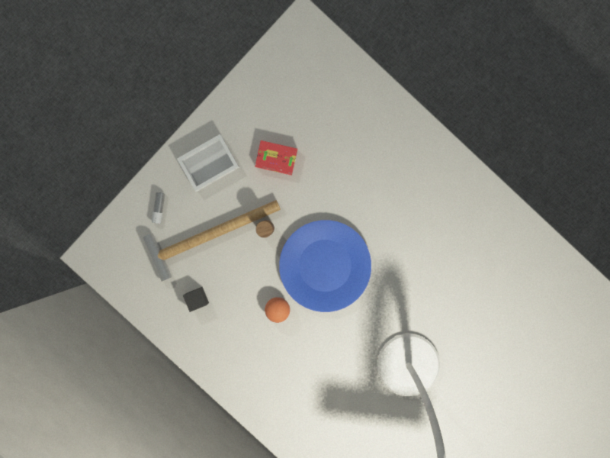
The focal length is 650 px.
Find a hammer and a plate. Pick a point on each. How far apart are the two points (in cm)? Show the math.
Hammer: pixel (202, 237), depth ≈ 147.3 cm
Plate: pixel (325, 266), depth ≈ 149.6 cm
Gap across the image ≈ 28.8 cm
Depth gap = 149.6 - 147.3 = 2.3 cm
Straight-line distance = √(gap across the image² + depth gap²) = √(28.8² + 2.3²) = 28.9 cm
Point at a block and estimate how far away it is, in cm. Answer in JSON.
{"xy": [196, 299], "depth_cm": 146.2}
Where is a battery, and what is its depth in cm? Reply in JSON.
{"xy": [158, 208], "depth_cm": 147.6}
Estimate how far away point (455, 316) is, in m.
1.50
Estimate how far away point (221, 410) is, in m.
2.05
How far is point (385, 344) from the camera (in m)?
1.49
